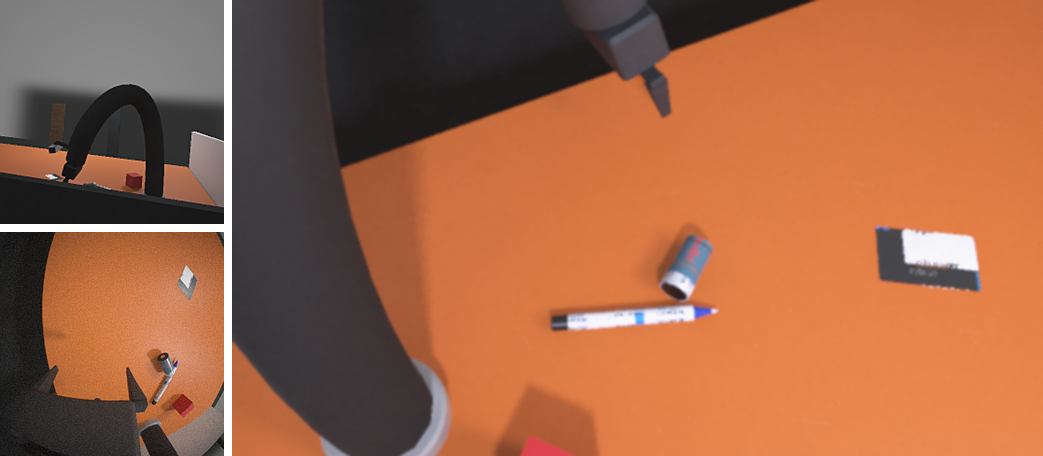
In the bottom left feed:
Question: How far do the fingertips need to slide left or right to match up with the marker at column 163, row 386?
Answer: Best guess: 150mm to the right.

Question: How far do the fingertips need to slide left or right to match up with the block at column 183, row 405?
Answer: Best guess: 244mm to the right.

Question: How far do the fingertips need to slide left or right to match up with the card at column 187, row 282?
Answer: Best guess: 210mm to the right.

Question: How far do the fingertips need to slide left or right to match up with the battery at column 166, row 364?
Answer: Best guess: 131mm to the right.

Question: In the tool frame, what's the up-or-down component of the offset to the block at column 183, row 405 from the tool axis?
Answer: Move 199mm down.

Question: What is the vertical displacement of the marker at column 163, row 386 from the gripper axis in the gripper frame?
Answer: Looks like 114mm down.

